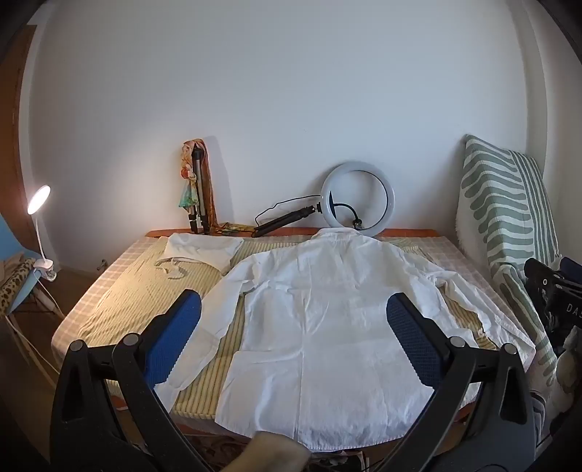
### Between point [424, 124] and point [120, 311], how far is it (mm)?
1055 mm.

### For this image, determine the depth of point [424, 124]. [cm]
61.2 cm.

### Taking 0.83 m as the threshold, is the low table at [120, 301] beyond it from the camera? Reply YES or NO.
NO.

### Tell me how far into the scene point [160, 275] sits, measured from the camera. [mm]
527 mm.

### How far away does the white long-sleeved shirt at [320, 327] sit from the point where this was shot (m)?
0.384 m.

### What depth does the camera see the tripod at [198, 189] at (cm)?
68.5 cm.

